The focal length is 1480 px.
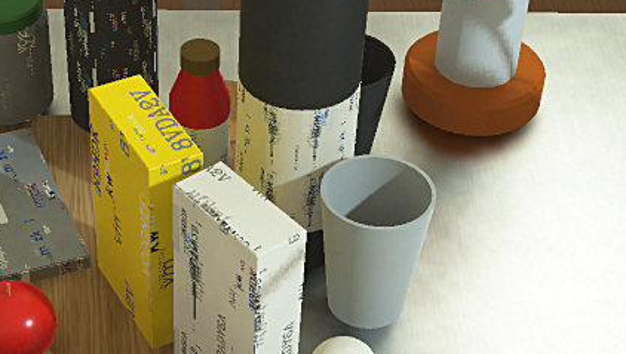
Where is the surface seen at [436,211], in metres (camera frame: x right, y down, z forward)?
(0.099, 0.027, 1.195)

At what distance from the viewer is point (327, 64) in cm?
101.0

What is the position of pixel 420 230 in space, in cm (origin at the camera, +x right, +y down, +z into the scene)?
(7.4, 3.7, 103.0)

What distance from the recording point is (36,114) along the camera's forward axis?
1248mm

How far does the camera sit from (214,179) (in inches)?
37.45

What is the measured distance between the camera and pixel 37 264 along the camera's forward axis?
1102 mm

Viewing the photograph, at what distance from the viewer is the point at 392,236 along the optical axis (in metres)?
1.016

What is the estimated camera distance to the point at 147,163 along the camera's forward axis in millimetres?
956

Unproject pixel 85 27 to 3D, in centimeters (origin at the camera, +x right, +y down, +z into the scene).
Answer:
(-18.1, -12.0, 117.7)

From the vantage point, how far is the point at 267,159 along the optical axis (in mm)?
1065

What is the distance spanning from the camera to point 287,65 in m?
1.008

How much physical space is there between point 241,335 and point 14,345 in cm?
16.6

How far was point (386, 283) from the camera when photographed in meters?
1.054
